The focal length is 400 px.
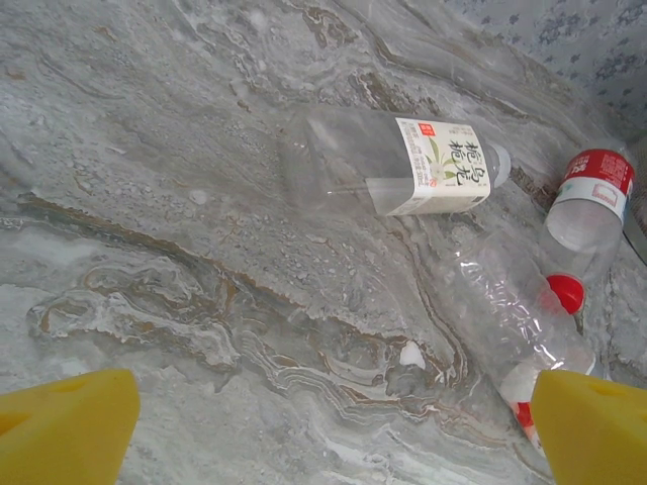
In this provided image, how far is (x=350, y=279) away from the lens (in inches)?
10.88

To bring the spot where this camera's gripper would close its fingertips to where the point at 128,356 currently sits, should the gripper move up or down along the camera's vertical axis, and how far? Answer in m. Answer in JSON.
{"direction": "down", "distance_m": 0.023}

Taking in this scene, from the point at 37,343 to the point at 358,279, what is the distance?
186 mm

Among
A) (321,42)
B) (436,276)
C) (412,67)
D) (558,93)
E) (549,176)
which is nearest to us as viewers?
(436,276)

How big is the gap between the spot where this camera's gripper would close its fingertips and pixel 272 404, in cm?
14.8

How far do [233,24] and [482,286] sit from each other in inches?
10.75

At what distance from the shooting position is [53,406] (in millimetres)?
71

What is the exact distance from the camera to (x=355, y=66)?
13.94 inches

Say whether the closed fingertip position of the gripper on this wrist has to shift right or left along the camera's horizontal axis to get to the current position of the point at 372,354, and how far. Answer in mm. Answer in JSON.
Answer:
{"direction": "right", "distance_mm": 28}

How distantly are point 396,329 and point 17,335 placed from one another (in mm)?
217

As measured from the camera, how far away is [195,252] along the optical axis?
0.23m

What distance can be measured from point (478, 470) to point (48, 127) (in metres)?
0.35

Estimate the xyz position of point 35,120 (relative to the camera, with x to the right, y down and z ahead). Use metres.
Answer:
(-0.164, -0.069, 0.220)

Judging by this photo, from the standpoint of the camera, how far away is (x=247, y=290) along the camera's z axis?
241 mm

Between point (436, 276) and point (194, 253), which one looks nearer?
point (194, 253)

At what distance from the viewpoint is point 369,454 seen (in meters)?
0.24

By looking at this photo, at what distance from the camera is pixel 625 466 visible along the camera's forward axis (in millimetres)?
65

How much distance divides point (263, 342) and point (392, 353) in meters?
0.09

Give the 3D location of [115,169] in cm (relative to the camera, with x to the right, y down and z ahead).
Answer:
(-12.5, -4.3, 23.1)

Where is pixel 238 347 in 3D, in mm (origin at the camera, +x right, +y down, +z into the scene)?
(-52, 60, 228)

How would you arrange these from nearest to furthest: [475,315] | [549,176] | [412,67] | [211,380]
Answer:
[211,380] < [475,315] < [412,67] < [549,176]

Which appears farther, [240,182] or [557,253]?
[557,253]

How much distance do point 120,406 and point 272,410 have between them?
0.490 feet

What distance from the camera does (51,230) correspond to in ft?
0.67

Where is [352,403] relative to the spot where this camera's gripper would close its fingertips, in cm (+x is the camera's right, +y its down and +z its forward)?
(1.4, 6.5, 15.4)

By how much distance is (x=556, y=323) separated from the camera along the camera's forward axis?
10.30 inches
